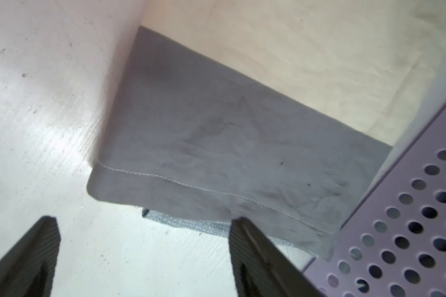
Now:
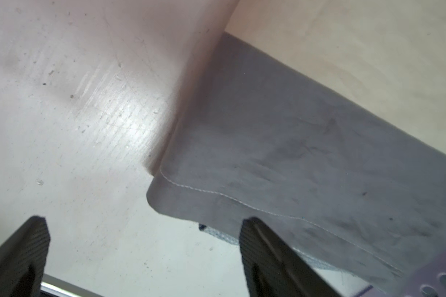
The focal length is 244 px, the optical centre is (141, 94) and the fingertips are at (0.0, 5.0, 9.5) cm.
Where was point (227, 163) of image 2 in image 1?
[156, 144]
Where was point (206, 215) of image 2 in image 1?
[144, 197]
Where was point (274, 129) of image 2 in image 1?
[193, 109]
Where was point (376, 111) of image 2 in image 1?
[276, 87]
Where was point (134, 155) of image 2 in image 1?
[87, 136]
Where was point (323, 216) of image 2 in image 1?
[252, 189]
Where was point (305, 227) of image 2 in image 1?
[239, 202]
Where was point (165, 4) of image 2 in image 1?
out of view
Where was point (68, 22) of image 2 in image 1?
[20, 2]
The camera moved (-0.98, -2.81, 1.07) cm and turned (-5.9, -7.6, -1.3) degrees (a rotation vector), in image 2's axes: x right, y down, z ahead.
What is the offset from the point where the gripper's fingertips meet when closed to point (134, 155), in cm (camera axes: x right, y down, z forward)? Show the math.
In image 1: (87, 136)
Lens distortion: small
Without the rotation = (87, 136) rotated by (5.9, 7.6, 1.3) degrees = (120, 109)
Parallax in y = 109 - 155 = -46 px
Pixels from centre = 109 - 94 = 15 px
Depth = (focal length * move down - pixels from centre * move ahead) / parallax = (244 * (-2.81) - 15 * 1.07) / (-46) = (-685.64 - 16.05) / (-46) = -701.69 / (-46) = 15.3 cm
Right of the camera ≈ -0.5 cm
Down from the camera ≈ 3.6 cm
From the fingertips = (right, down, depth) - fingertips = (-0.5, 3.6, 15.3) - (0.0, 5.0, 9.5) = (-0.5, -1.4, 5.8) cm
If I closed now, would that point be between the fingertips? no
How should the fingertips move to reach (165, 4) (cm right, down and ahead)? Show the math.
In image 1: out of view, so can't triangulate
Estimated depth ≈ 12.3 cm
Right of the camera ≈ 1.2 cm
Down from the camera ≈ -4.3 cm
From the fingertips = (right, down, depth) - fingertips = (1.2, -4.3, 12.3) - (0.0, 5.0, 9.5) = (1.2, -9.3, 2.8) cm
If I closed now, would that point be between the fingertips? no
